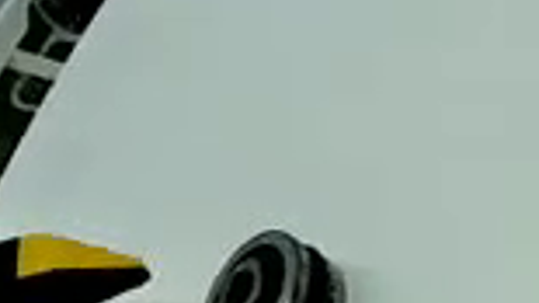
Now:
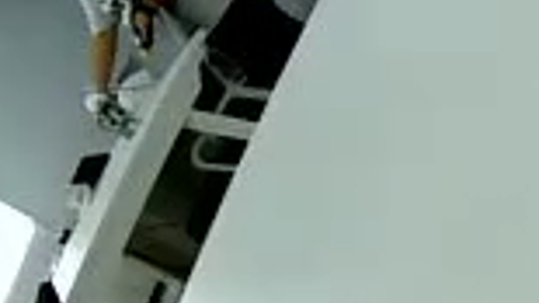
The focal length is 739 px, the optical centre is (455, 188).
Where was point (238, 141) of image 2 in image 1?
[47, 81]
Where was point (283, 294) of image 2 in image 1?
[75, 193]
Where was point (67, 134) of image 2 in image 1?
out of view
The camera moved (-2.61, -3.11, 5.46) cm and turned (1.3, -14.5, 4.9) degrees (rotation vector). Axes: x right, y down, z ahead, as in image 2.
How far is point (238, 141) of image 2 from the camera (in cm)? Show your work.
Match in image 1: (47, 81)
Lens distortion: too large to triangulate
Depth by eye ≈ 210.0 cm
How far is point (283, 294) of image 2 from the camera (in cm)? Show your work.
Match in image 1: (75, 193)
Lens distortion: too large to triangulate
Depth by eye ≈ 40.7 cm
